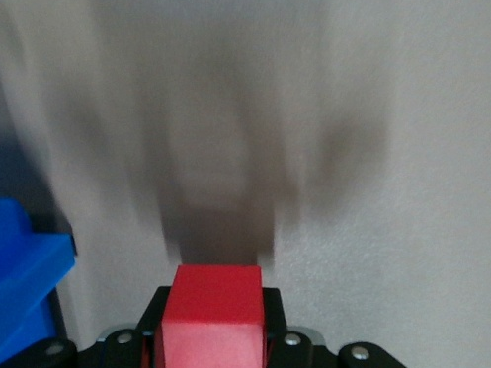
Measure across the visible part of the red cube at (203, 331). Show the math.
True size ≈ 3.7 cm
Opposite edges: (155, 331), (264, 331)
Size in pixels = 264 - 155 = 109 px
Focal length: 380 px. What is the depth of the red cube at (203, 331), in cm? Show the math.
Distance = focal length · true size / size in pixels = 380 · 3.7 / 109 = 12.9 cm
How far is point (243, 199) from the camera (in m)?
0.178
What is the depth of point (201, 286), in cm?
14.5
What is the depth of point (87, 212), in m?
0.188
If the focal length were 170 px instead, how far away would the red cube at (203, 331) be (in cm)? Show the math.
Distance = focal length · true size / size in pixels = 170 · 3.7 / 109 = 5.8 cm
